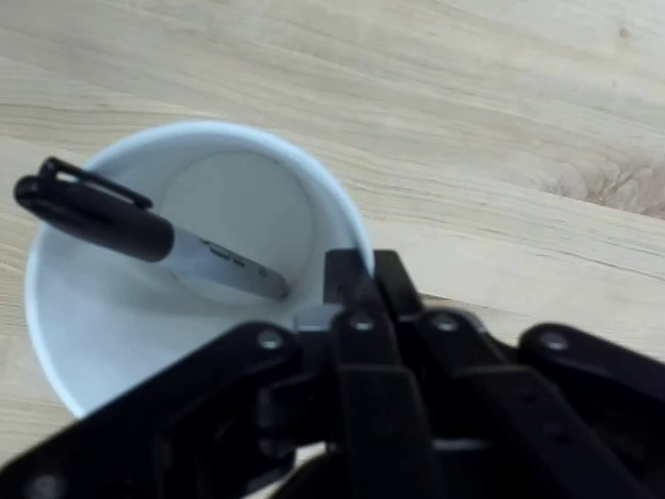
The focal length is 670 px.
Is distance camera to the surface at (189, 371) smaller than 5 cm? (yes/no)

No

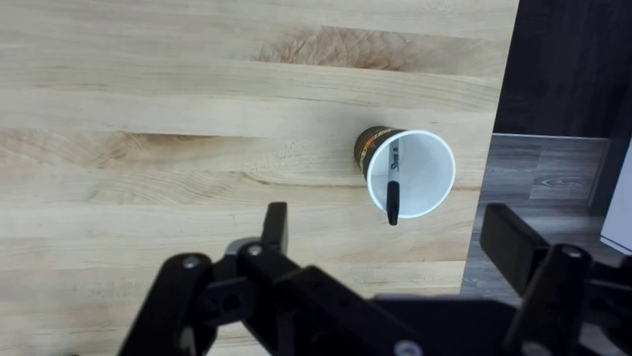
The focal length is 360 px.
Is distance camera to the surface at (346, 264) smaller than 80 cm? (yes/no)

Yes

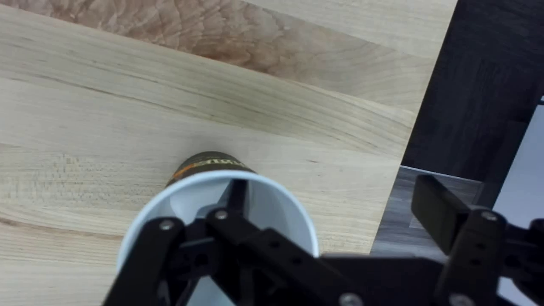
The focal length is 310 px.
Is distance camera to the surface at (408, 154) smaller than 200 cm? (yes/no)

Yes

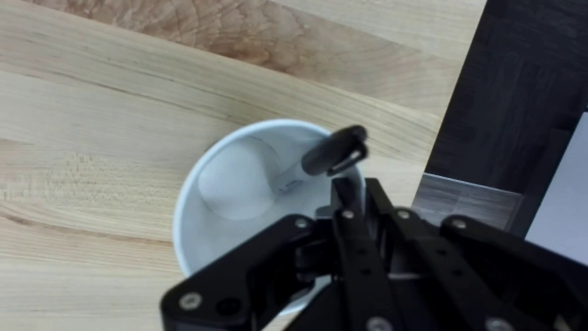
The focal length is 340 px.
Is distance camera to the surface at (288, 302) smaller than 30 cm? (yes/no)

Yes

